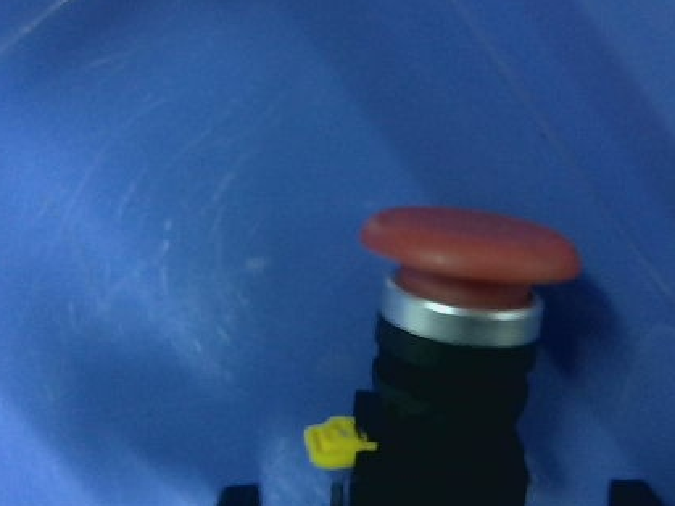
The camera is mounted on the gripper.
Is pixel (181,208) at less than 25cm from the camera? Reply YES or NO.

YES

For this image, determine the depth of pixel (107,255).

15.5cm

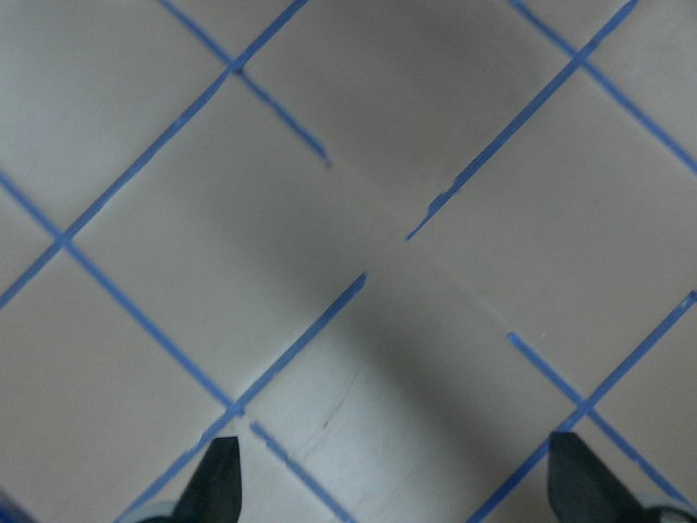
Is pixel (350,397) at less than 80cm from the camera? Reply YES or NO.

YES

For this image, determine the depth of pixel (337,387).

48.8cm

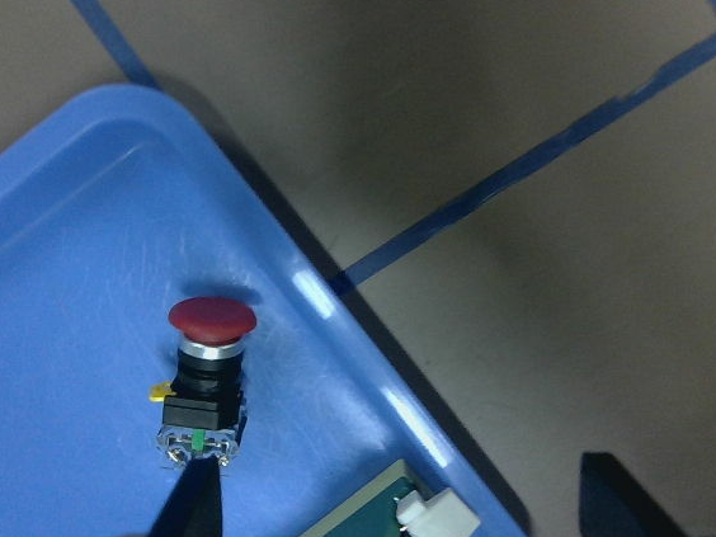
Is pixel (693,484) at less than 40cm from the camera? Reply YES or NO.

YES

For this image, determine the depth of pixel (533,387).

26.5cm

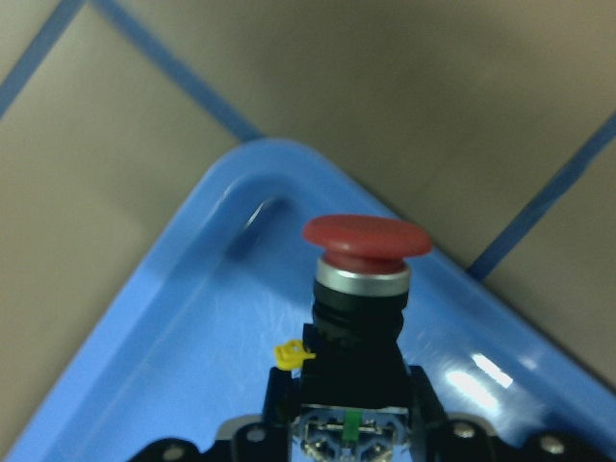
Is pixel (244,350) at less than 37cm from the camera? Reply YES or NO.

YES

For this image, determine the depth of pixel (28,403).

24.7cm

